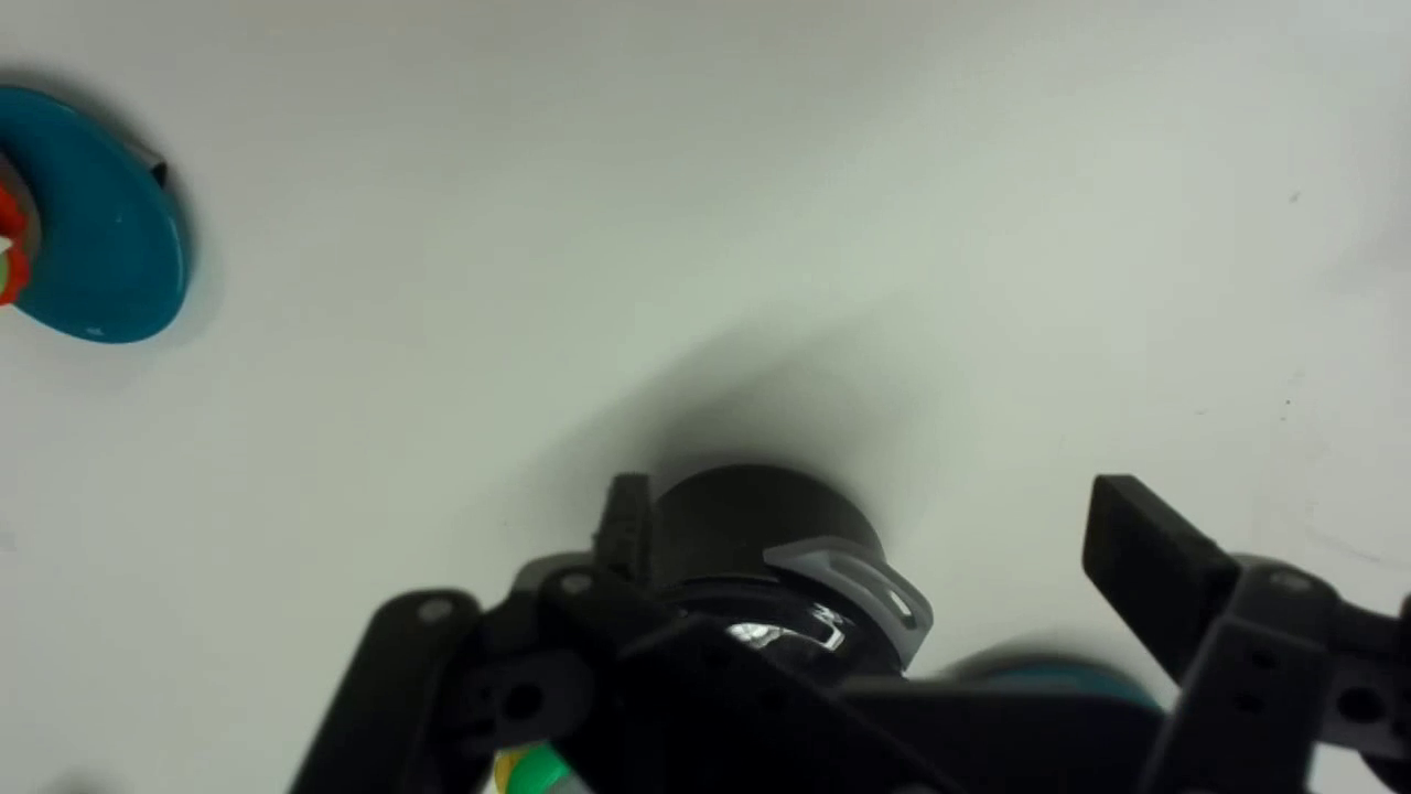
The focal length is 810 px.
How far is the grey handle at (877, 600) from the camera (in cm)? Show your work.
True size ≈ 5.4 cm
Edge pixels: (799, 542), (925, 636)
Size in the image = sqrt((925 - 799)^2 + (636 - 542)^2) = 157 px
Depth = focal length * true size / size in the image = 810 * 5.4 / 157 = 27.9 cm
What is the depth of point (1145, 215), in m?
0.273
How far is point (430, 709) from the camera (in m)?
0.090
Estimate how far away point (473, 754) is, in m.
0.108
